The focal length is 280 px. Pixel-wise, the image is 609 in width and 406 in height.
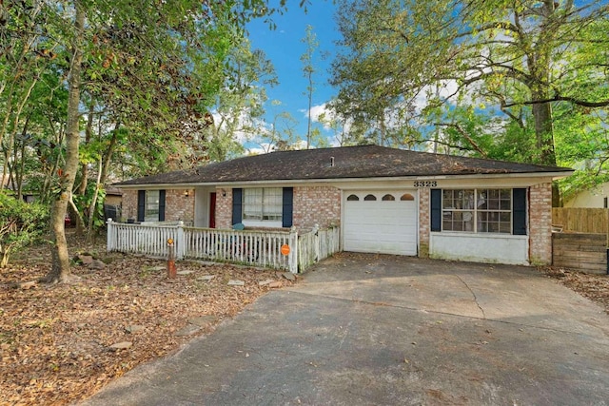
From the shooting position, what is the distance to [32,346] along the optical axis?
3.34 meters

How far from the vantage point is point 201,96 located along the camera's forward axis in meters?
5.15

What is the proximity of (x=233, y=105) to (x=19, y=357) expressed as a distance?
21618mm

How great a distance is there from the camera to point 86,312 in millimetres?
4445

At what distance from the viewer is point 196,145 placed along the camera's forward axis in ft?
19.4

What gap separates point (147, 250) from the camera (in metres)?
8.99

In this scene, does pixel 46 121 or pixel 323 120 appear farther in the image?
pixel 323 120

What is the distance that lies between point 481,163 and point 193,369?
9594 mm

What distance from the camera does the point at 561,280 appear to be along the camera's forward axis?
673 centimetres

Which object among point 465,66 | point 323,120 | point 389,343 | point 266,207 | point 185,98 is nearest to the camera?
point 389,343

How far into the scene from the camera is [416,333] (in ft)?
12.8

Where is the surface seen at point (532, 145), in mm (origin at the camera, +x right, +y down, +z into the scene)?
(10416, -2653, 12977)

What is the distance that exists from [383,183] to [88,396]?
867 centimetres

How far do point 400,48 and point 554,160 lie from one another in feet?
30.1

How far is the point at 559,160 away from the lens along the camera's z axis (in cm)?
1297

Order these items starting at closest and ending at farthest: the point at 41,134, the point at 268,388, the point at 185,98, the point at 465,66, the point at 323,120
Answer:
the point at 268,388 < the point at 185,98 < the point at 465,66 < the point at 41,134 < the point at 323,120

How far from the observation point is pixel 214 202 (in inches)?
536

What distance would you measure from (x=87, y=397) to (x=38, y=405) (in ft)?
1.08

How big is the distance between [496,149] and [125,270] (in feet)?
57.7

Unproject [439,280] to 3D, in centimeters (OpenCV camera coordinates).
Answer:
(314, 180, 662)

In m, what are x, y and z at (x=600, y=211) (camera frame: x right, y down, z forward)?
(11.99, 0.35, 11.48)

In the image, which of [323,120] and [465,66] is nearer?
[465,66]

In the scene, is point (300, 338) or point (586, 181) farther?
point (586, 181)
